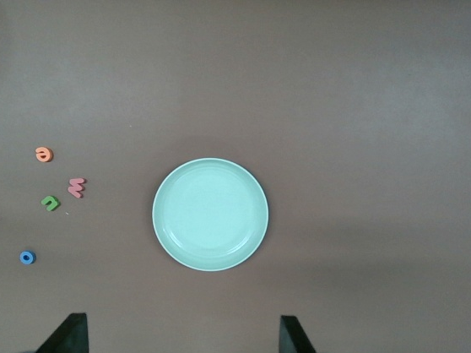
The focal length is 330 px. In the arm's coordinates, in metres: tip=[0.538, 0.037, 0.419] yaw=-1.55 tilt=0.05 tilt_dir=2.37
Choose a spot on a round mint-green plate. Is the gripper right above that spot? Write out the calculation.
Round mint-green plate: at (210, 204)
Going straight down, the gripper lands at: (208, 201)
Gap right in the image ~ 0.004 m
Gap up in the image ~ -0.006 m
Image right, in the arm's axes = (cos(yaw), sin(yaw)) = (cos(-1.55), sin(-1.55)) = (0.021, -1.000)
Image up, in the arm's axes = (-sin(yaw), cos(yaw)) = (1.000, 0.021)
Move = gap right * image right + gap up * image up = 0.004 * (0.021, -1.000) + (-0.006) * (1.000, 0.021) = (-0.006, -0.004) m
Goal = tip + move = (0.538, 0.037) + (-0.006, -0.004) = (0.532, 0.033) m
Length of the move = sqrt((-0.006)**2 + (-0.004)**2) = 0.007 m
Lined up (within 0.02 m)? 0.007 < 0.02, so yes
